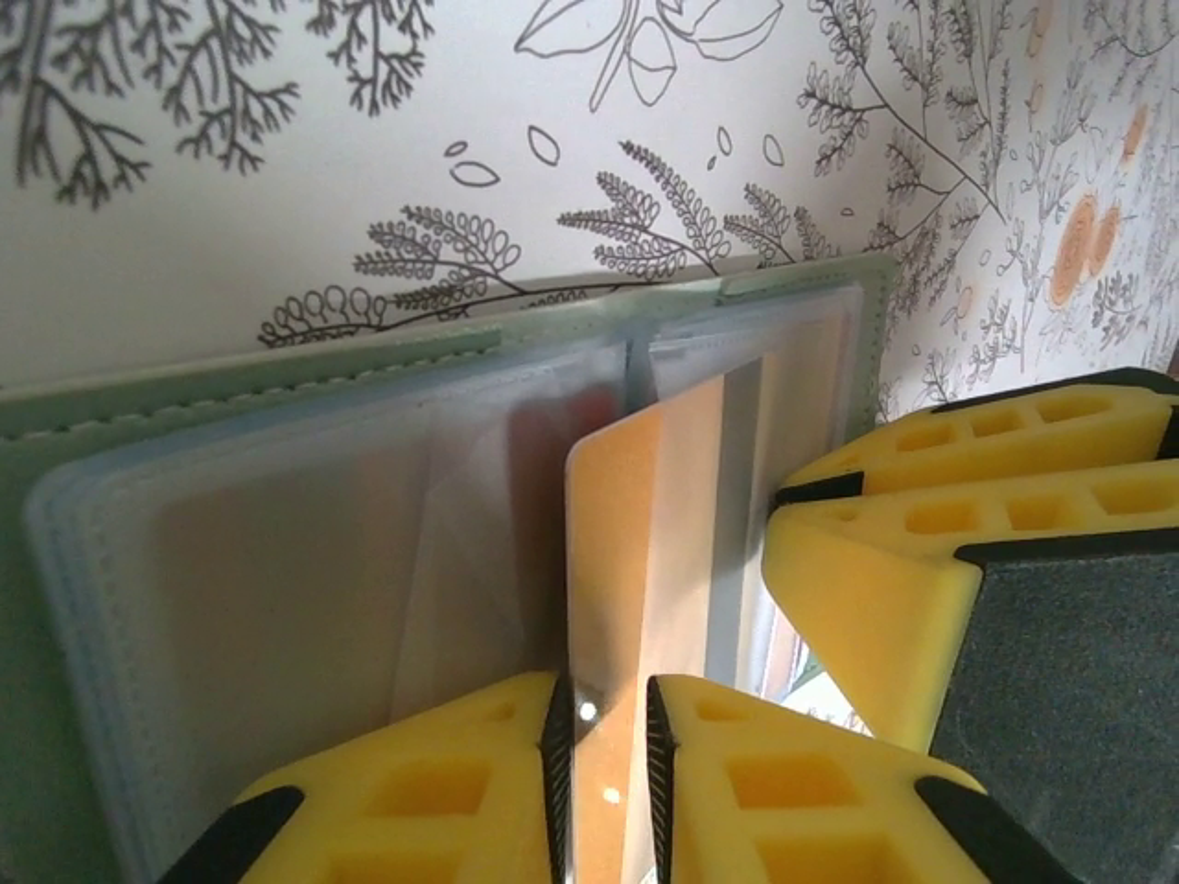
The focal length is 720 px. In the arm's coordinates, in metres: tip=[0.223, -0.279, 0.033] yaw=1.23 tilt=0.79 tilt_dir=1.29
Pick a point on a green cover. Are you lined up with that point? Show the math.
Green cover: at (56, 842)
Where the gripper would land if lowered vertically: (586, 689)
Gap right in the image ≈ -0.056 m
Gap up in the image ≈ 0.010 m (measured in the arm's xy plane; from this camera angle, the point appears below the landing spot)
Image right, in the arm's axes = (cos(yaw), sin(yaw)) = (cos(1.23), sin(1.23)) = (0.334, 0.942)
Image up, in the arm's axes = (-sin(yaw), cos(yaw)) = (-0.942, 0.334)
Move = gap right × image right + gap up × image up = -0.056 × (0.334, 0.942) + 0.010 × (-0.942, 0.334) = (-0.028, -0.049) m
Target = tip + move = (0.223, -0.279) + (-0.028, -0.049) = (0.195, -0.328) m
Length of the move = √((-0.028)² + (-0.049)²) = 0.056 m
Lined up (within 0.02 m)? 0.056 ≥ 0.02, so no
